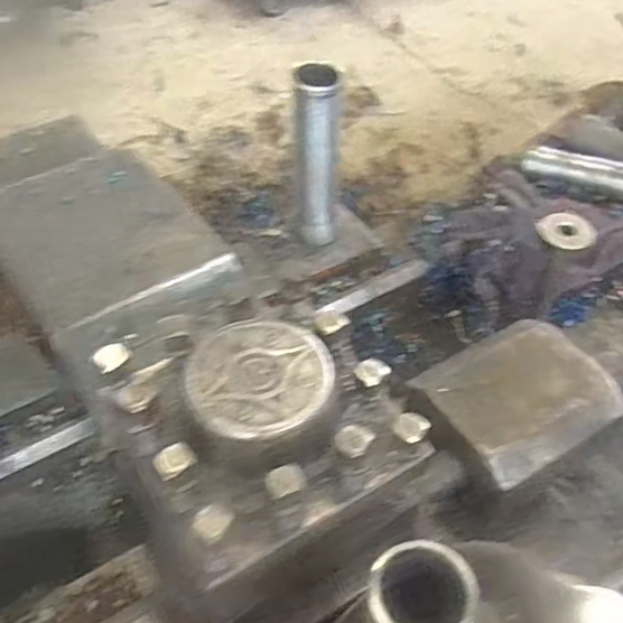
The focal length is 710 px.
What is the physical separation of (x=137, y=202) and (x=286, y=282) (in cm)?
33.0

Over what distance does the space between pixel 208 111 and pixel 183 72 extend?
0.247 meters

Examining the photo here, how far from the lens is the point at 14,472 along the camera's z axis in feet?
2.055

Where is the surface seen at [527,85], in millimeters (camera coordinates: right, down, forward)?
(781, -812, 2571)

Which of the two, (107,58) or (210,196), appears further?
(107,58)

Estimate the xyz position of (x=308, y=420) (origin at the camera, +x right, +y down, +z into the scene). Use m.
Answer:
(-0.001, 0.061, 0.390)

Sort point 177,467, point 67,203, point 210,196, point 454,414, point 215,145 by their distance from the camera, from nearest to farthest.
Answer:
point 177,467 < point 454,414 < point 67,203 < point 210,196 < point 215,145

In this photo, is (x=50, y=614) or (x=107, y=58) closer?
(x=50, y=614)

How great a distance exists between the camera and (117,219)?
2.382ft

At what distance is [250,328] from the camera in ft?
1.377

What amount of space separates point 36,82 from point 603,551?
253.5 centimetres

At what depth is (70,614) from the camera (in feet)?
1.781

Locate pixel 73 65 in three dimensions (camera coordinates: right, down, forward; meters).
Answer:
(-0.843, -0.871, 2.620)

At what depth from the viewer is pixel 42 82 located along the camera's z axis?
2.566 metres

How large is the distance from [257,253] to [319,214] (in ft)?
0.263

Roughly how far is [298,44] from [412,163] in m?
0.699

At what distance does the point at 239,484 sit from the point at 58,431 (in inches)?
12.68

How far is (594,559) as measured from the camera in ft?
1.827

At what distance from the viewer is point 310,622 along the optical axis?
1.476 ft

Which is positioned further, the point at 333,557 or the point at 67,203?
the point at 67,203

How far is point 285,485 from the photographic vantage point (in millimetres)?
366

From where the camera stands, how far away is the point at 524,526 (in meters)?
0.576

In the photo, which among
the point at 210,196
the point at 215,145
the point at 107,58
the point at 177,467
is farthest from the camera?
the point at 107,58
